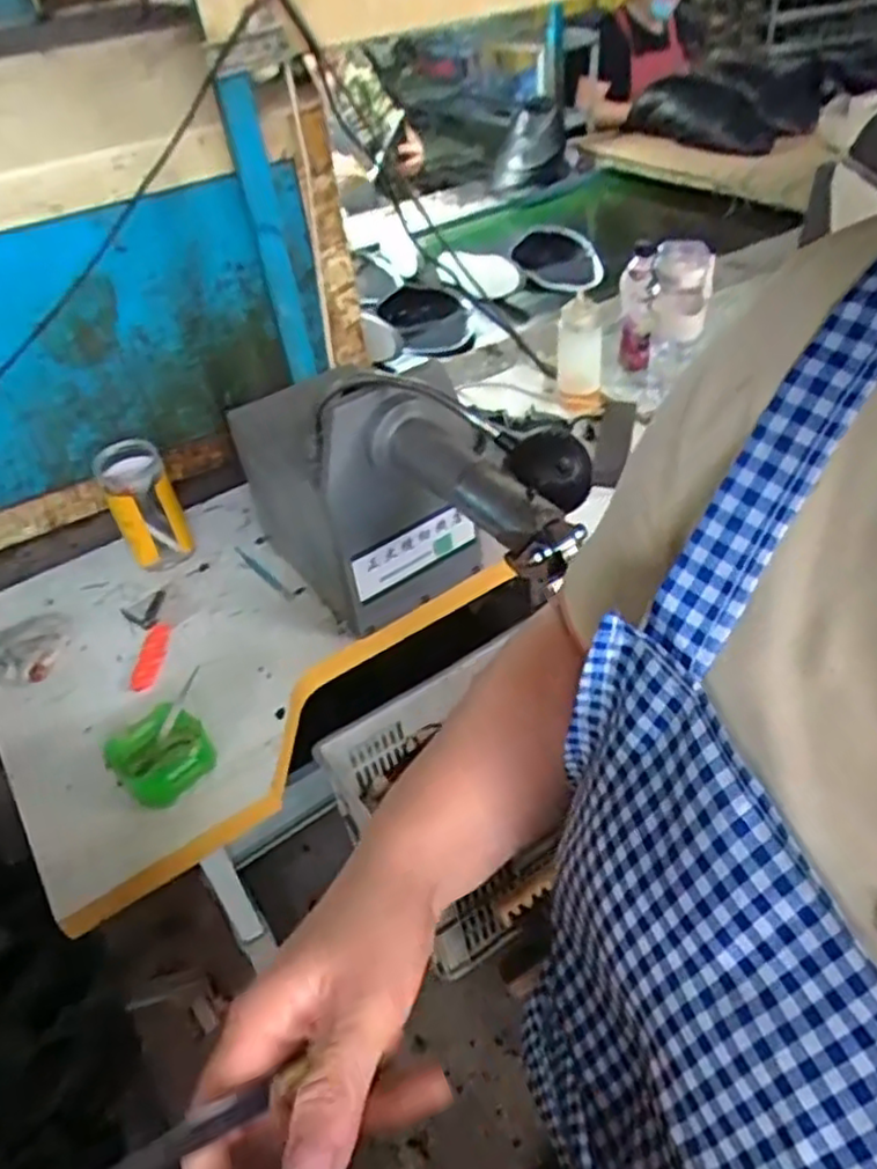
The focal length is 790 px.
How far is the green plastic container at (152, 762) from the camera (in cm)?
83.1
